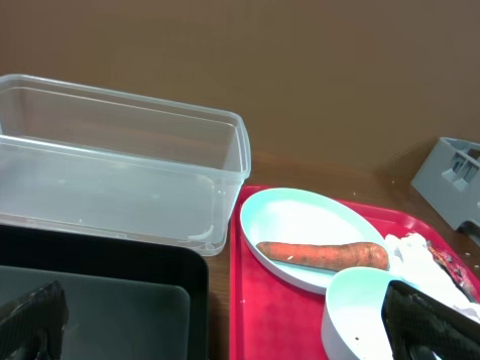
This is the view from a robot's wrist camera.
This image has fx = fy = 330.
Straight-line range from the fingertips to the carrot at 317,255: 277 millimetres.
Relative to the gripper, the plate at 292,218 is on the right.
The fingertips would come level with the plate at 292,218 after a forward move of 304 millimetres.
